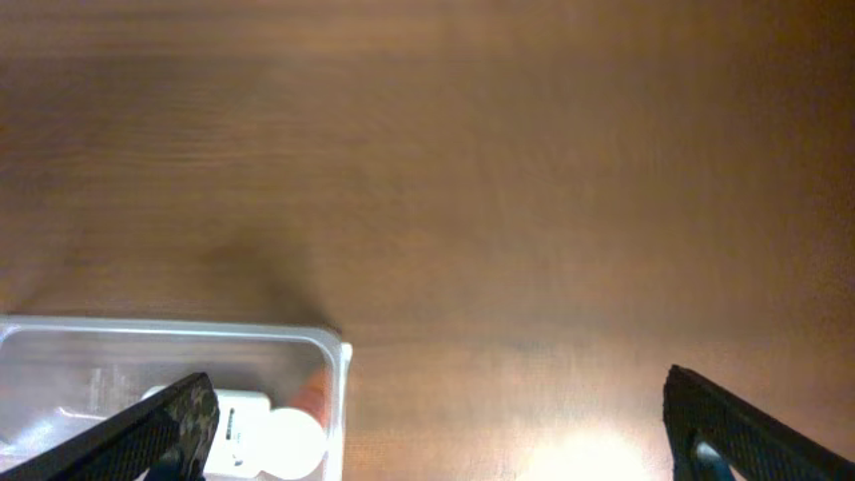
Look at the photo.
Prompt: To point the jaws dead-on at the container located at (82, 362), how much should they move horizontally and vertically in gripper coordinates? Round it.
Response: left by 29 cm; down by 17 cm

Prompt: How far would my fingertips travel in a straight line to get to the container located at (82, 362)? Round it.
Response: 39 cm

